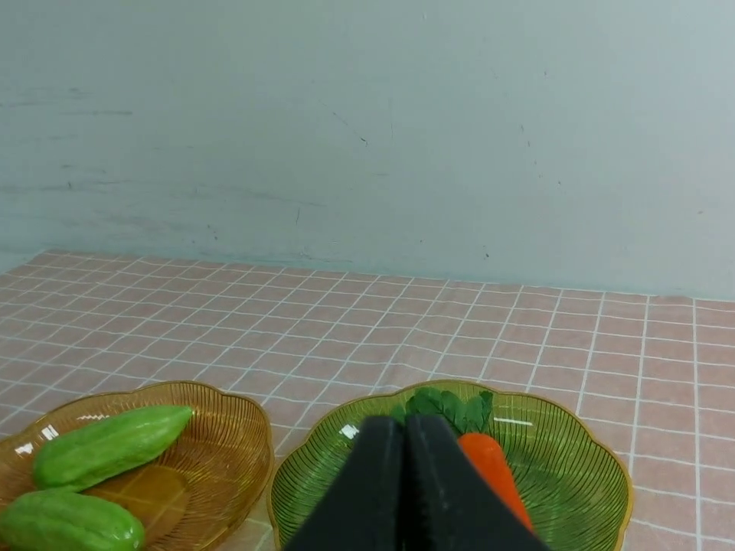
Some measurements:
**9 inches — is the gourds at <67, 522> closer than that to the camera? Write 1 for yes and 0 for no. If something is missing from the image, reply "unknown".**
0

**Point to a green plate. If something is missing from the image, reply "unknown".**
<564, 466>

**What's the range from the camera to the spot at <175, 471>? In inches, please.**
Approximately 22.8 inches

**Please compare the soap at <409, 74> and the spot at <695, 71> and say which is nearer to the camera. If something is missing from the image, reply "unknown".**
unknown

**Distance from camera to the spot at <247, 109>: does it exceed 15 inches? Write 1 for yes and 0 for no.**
1

